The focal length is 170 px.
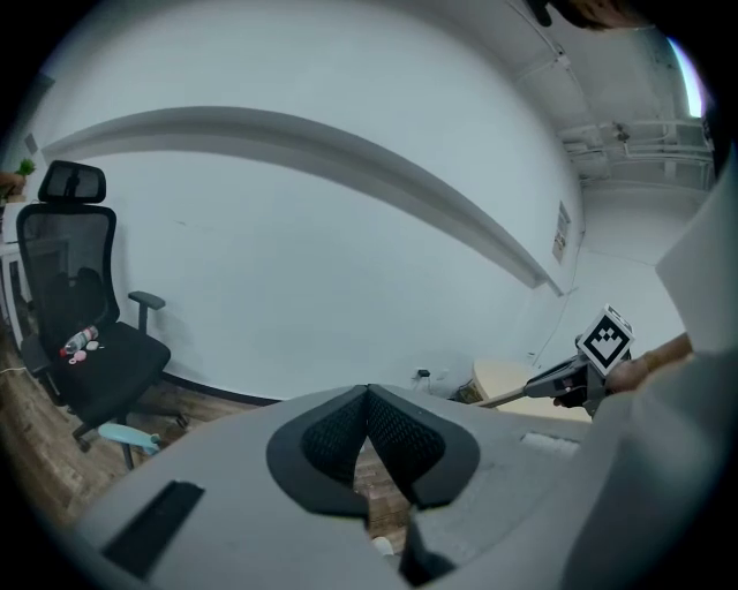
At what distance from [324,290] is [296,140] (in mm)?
714

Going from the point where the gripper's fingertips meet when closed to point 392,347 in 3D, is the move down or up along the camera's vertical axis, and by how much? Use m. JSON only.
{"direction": "down", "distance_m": 0.260}

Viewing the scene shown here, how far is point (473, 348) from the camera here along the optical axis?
4.176 ft

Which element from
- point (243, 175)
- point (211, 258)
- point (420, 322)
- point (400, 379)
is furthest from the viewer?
point (400, 379)

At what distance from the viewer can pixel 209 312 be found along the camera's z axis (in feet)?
2.259

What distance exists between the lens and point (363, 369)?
1.023 metres

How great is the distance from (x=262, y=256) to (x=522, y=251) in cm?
161.8

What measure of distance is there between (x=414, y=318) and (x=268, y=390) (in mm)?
988

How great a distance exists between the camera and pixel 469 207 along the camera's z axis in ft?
2.580

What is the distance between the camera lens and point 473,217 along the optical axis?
874 mm

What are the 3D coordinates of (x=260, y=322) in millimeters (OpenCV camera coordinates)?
(-536, 129, 776)

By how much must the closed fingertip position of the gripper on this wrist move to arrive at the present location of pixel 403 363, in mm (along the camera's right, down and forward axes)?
(219, 393, 985)

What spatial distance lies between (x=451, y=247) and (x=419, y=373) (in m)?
0.875

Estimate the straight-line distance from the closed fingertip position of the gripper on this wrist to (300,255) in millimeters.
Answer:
747

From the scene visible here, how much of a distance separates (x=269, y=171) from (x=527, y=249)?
5.237ft

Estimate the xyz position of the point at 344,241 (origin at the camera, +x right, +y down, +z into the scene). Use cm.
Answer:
(-11.3, -25.3, 77.9)

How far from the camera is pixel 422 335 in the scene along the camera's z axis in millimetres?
1069

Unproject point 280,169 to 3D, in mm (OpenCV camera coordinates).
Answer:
(-380, -547, 610)

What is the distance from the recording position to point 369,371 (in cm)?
104.1

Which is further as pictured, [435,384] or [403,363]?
[435,384]

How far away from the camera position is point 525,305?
4.461 feet

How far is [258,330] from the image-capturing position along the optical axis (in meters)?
0.784

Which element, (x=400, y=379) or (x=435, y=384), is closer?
(x=400, y=379)

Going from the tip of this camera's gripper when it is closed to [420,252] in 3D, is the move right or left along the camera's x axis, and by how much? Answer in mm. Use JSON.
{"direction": "right", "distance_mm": 269}

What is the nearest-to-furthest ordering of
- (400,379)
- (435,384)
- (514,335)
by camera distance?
(400,379) < (435,384) < (514,335)

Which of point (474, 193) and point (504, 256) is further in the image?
point (504, 256)

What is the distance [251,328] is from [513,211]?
163.1 centimetres
